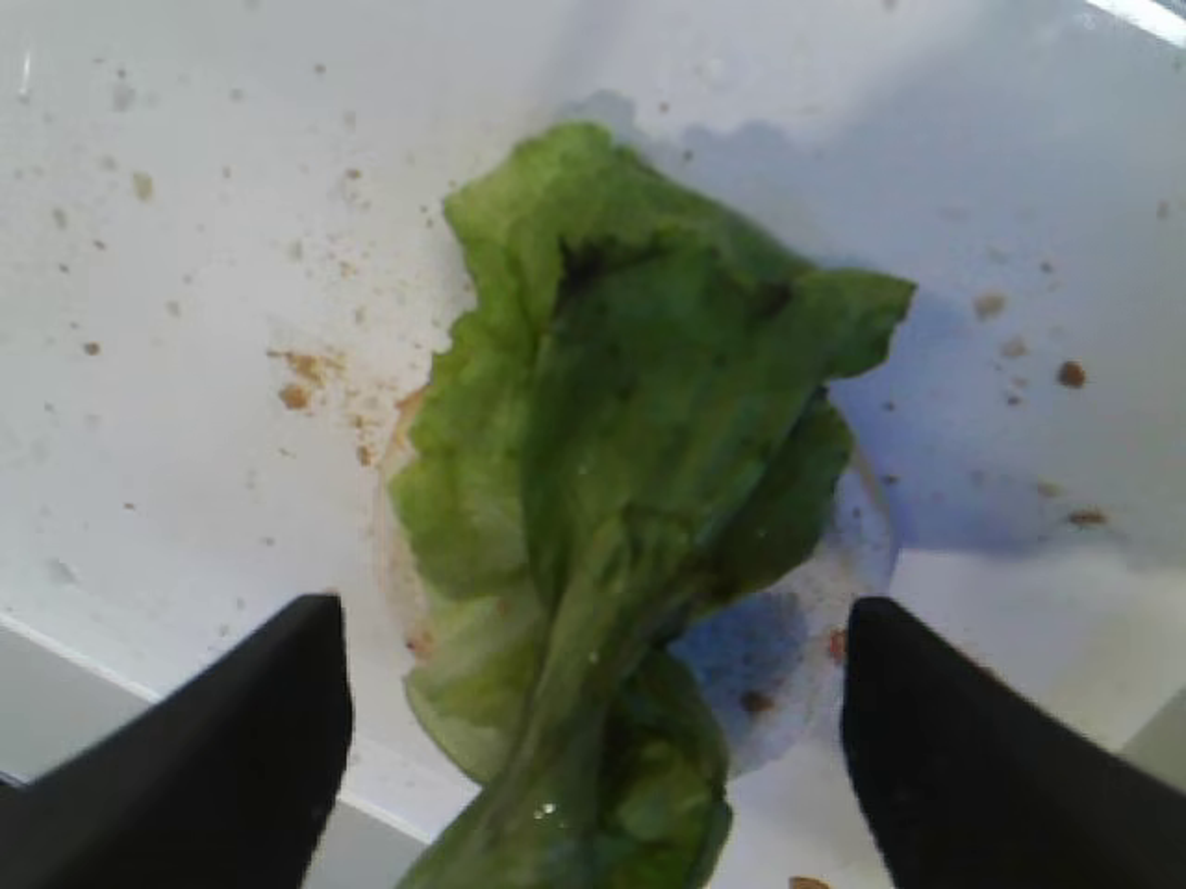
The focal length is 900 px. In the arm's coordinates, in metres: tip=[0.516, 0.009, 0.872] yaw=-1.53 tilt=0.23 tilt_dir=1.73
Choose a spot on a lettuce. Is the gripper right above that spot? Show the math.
Lettuce: at (630, 538)
Spot straight below the gripper: (596, 666)
Gap right in the image ≈ 0.005 m
Gap up in the image ≈ 0.022 m
Image right, in the arm's axes = (cos(yaw), sin(yaw)) = (cos(-1.53), sin(-1.53)) = (0.041, -0.999)
Image up, in the arm's axes = (-sin(yaw), cos(yaw)) = (0.999, 0.041)
Move = gap right × image right + gap up × image up = 0.005 × (0.041, -0.999) + 0.022 × (0.999, 0.041) = (0.022, -0.004) m
New position = tip + move = (0.516, 0.009) + (0.022, -0.004) = (0.538, 0.005) m
Length of the move = √(0.022² + (-0.004)²) = 0.022 m
Lined up (within 0.02 m)? 0.022 ≥ 0.02, so no
